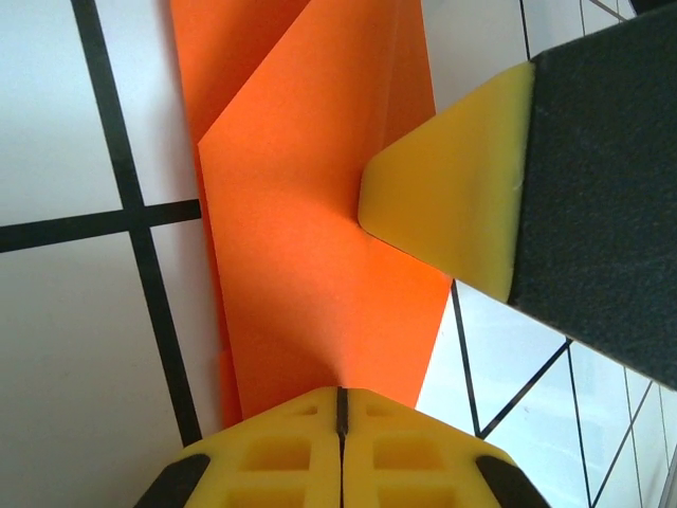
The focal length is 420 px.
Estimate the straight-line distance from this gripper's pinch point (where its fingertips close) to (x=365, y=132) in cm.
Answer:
6.7

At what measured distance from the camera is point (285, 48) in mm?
93

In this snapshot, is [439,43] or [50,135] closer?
[50,135]

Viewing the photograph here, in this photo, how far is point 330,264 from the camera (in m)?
0.101

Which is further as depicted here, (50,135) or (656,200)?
(50,135)

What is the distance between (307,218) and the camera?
0.097 metres

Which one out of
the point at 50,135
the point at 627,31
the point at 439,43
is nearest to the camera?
the point at 627,31

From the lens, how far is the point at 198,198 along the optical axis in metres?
0.085

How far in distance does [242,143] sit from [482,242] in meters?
0.053

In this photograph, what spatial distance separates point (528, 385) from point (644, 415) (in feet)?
0.735

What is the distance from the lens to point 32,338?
6.5 cm

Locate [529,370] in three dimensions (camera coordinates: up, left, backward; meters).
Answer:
(-0.052, -0.088, -0.189)

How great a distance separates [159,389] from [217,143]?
0.049 metres

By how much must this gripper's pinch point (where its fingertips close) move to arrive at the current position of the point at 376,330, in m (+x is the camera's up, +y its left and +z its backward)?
(0.014, -0.009, -0.022)

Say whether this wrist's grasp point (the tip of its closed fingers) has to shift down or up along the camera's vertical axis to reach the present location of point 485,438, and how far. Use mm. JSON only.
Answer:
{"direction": "down", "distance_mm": 35}

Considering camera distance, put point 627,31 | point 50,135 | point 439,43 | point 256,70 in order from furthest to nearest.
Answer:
1. point 439,43
2. point 256,70
3. point 50,135
4. point 627,31

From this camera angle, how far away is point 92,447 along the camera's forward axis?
0.231 ft

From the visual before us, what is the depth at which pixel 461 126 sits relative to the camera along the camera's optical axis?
0.063m

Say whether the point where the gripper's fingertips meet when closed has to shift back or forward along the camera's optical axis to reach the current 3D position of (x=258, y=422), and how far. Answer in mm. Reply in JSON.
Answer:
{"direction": "back", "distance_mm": 19}

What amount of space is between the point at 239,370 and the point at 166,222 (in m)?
0.034

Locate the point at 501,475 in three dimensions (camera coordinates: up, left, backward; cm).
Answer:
(-3.1, -2.3, -5.9)

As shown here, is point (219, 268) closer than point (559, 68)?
No

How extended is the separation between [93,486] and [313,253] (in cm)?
6.0

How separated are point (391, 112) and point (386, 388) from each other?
3.11 inches

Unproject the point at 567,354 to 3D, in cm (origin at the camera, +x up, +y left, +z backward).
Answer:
(-5.2, -12.3, -22.2)

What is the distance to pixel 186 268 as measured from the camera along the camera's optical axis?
83 mm

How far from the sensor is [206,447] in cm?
6.7
